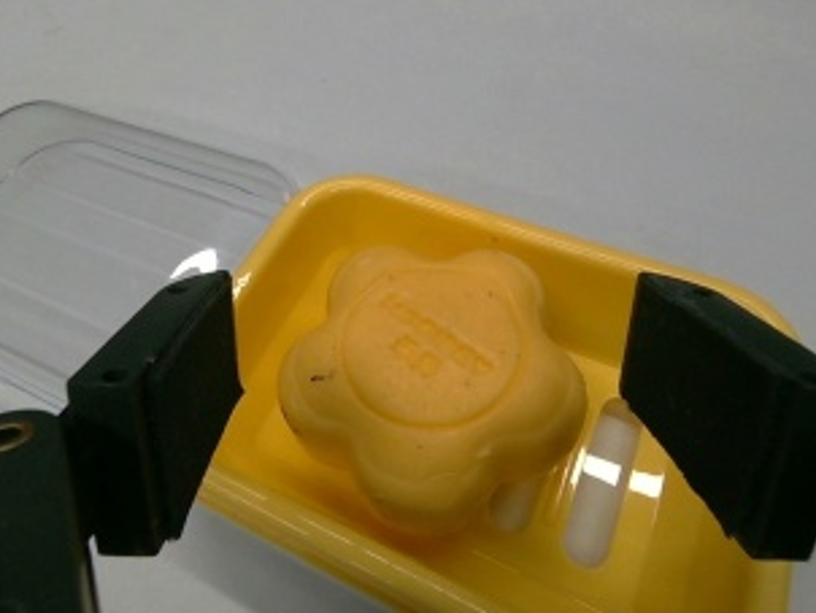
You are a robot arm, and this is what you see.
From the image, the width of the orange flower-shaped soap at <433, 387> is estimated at 58 mm.
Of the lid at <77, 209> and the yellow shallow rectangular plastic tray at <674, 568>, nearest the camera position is the yellow shallow rectangular plastic tray.
